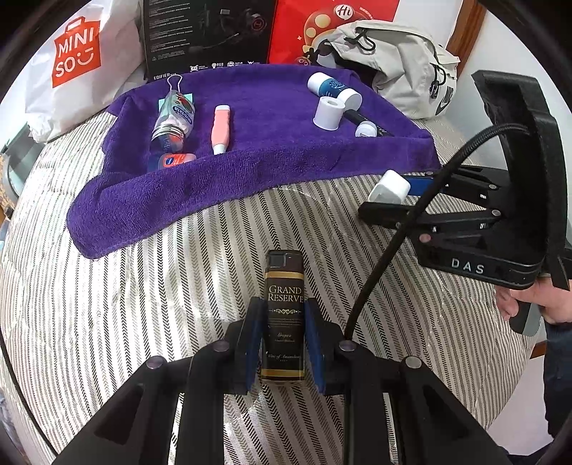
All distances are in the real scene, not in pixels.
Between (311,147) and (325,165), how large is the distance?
2.3cm

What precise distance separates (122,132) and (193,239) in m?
0.136

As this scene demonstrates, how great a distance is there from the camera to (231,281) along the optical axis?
0.130 metres

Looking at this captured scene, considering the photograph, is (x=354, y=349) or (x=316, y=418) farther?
(x=316, y=418)

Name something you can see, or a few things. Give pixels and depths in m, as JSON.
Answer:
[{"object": "striped bedcover", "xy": [178, 286], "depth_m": 0.123}, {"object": "black lighter", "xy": [285, 315], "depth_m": 0.113}]

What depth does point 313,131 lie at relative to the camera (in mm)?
208

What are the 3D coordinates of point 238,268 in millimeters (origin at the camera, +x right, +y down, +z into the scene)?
(-27, 13, 134)

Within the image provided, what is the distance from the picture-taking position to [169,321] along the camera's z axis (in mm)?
112

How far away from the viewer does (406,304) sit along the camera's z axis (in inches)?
5.35

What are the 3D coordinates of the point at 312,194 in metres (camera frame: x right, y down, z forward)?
(0.024, -0.042, 0.172)

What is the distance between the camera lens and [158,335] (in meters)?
0.107

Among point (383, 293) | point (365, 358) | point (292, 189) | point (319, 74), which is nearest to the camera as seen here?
point (365, 358)

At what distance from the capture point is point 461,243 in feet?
0.298

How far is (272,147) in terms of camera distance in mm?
139

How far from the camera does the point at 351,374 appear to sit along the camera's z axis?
0.197 ft

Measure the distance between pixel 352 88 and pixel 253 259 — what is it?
1.031 ft

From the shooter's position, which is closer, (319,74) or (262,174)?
(262,174)

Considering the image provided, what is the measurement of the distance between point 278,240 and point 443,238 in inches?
4.10
